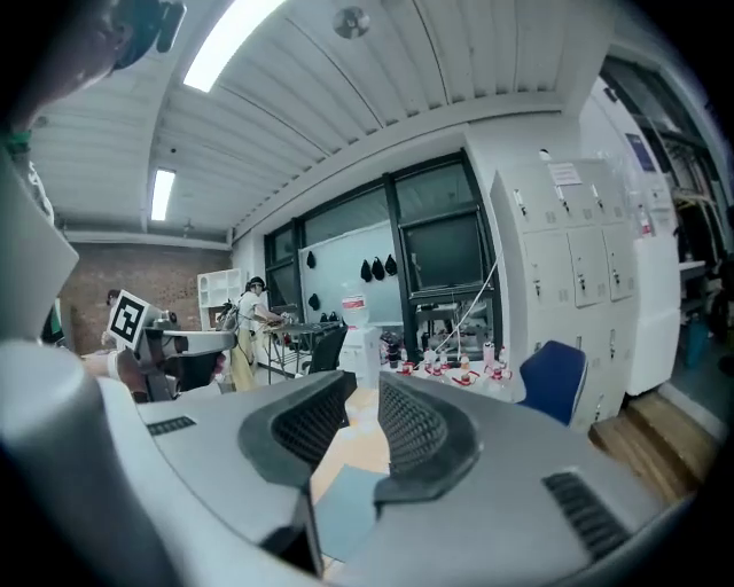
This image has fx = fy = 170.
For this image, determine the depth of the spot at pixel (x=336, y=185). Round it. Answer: Approx. 2.1 metres
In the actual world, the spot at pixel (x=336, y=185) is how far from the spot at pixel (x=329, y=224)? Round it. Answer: Approx. 0.6 metres
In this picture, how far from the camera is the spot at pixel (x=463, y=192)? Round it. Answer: Approx. 1.6 metres
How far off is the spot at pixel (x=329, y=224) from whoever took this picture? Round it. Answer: Approx. 2.5 metres
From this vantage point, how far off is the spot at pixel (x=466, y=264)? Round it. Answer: Approx. 1.7 metres
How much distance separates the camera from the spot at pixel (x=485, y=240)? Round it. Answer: Approx. 1.4 metres
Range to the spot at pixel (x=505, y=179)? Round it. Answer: Approx. 0.8 metres
